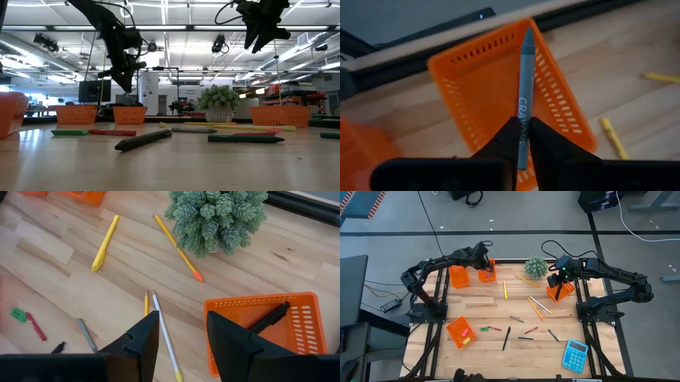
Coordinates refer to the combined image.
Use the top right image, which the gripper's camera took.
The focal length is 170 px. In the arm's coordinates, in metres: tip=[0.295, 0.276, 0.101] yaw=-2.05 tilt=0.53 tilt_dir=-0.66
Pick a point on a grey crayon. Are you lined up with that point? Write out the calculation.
Grey crayon: at (525, 90)
Spot straight below the gripper: (510, 126)
Offset right in the image ≈ -0.004 m
Offset up in the image ≈ 0.019 m
Image right, in the arm's axes = (cos(yaw), sin(yaw)) = (cos(-2.05), sin(-2.05)) = (-0.461, -0.887)
Image up, in the arm's axes = (-sin(yaw), cos(yaw)) = (0.887, -0.461)
Move = offset right × image right + offset up × image up = -0.004 × (-0.461, -0.887) + 0.019 × (0.887, -0.461) = (0.019, -0.005) m
Goal = tip + move = (0.295, 0.276) + (0.019, -0.005) = (0.314, 0.271) m
Distance to move = √(0.019² + (-0.005)²) = 0.01965 m
Lined up (within 0.02 m)? 0.01965 < 0.02, so yes
